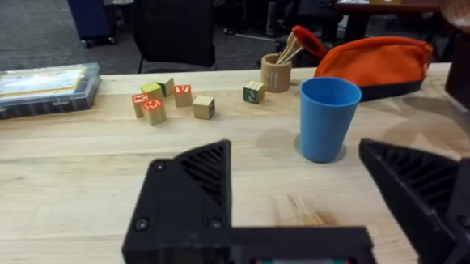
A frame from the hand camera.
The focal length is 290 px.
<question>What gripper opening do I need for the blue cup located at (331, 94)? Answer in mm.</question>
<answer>approximately 62 millimetres</answer>
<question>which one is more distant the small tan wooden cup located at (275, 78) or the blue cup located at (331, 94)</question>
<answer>the small tan wooden cup</answer>
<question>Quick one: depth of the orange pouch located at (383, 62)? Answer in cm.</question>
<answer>approximately 53.9 centimetres</answer>
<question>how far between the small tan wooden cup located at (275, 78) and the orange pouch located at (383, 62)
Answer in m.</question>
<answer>approximately 0.196 metres</answer>
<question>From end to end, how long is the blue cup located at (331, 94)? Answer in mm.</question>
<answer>approximately 116 millimetres</answer>
